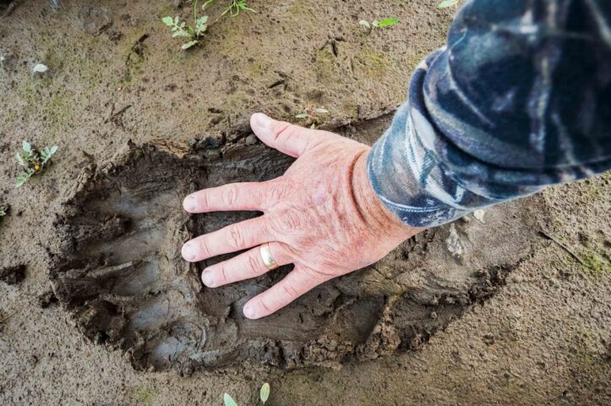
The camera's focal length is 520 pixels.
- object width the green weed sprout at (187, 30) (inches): 1.7
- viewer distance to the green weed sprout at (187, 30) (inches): 20.6
